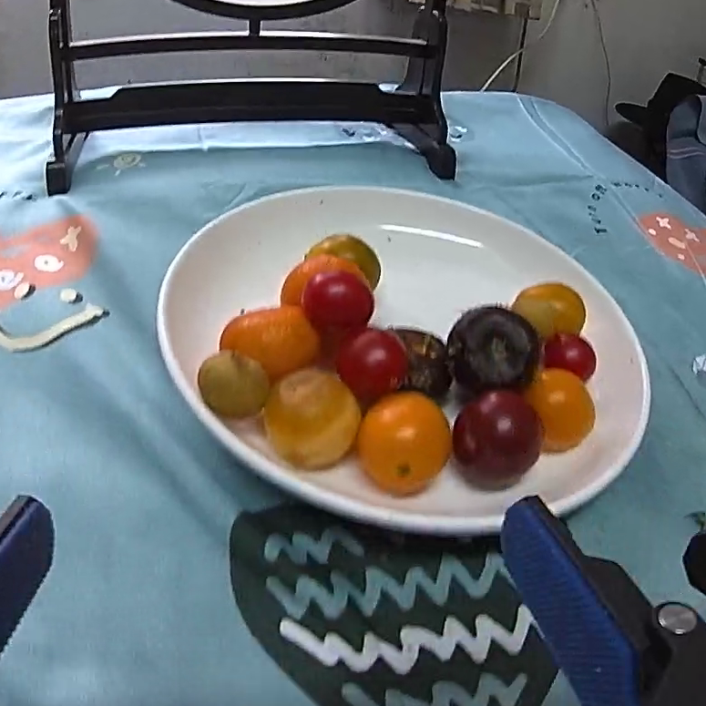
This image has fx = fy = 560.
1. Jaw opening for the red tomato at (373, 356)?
Maybe 2.8 cm.
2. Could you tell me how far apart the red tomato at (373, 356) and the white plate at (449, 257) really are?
16.5 cm or so.
